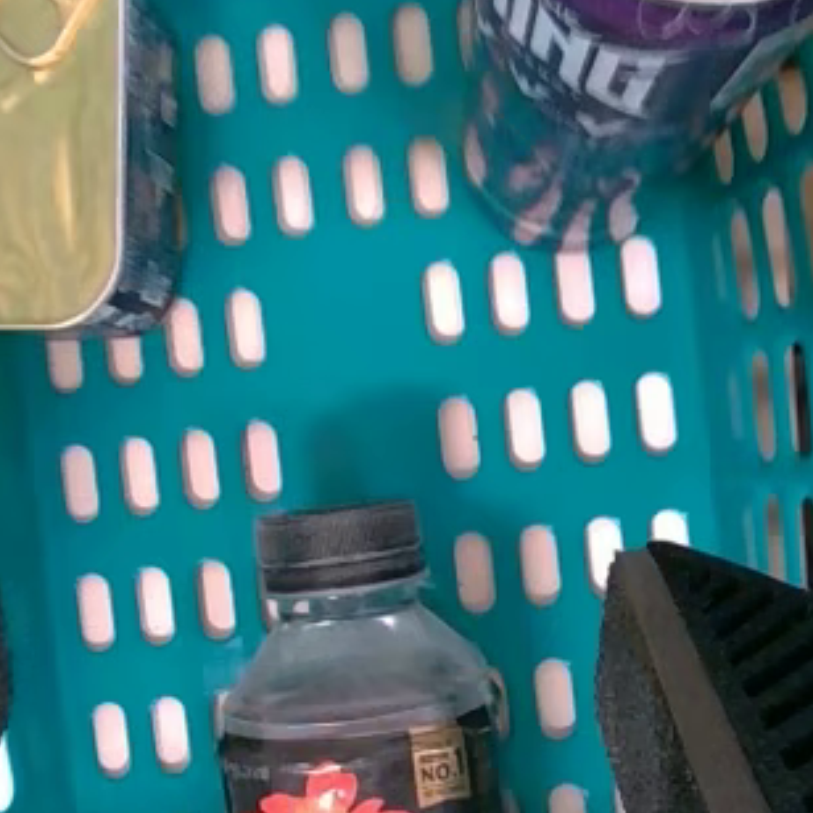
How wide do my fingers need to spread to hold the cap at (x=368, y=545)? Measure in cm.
1.7 centimeters
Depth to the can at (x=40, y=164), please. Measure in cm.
24.3 centimeters
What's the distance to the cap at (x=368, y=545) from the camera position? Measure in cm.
23.4 centimeters
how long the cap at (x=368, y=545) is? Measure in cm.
3.8 centimeters
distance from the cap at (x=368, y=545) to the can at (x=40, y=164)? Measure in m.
0.119 meters
